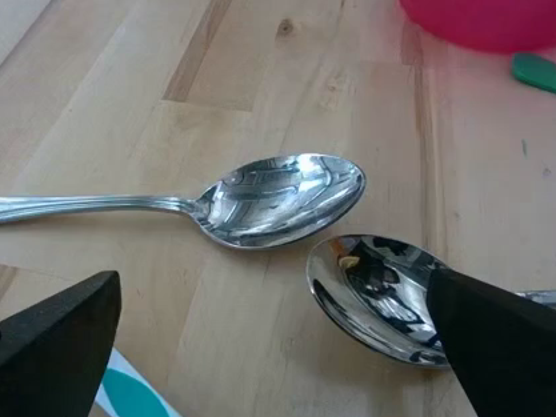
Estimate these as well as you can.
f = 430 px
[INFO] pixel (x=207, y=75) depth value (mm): 214
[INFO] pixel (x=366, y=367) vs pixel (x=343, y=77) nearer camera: pixel (x=366, y=367)
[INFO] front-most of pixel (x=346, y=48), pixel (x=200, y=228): pixel (x=200, y=228)
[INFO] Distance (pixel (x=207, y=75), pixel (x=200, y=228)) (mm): 90
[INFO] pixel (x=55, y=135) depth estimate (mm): 188
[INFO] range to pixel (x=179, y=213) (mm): 166
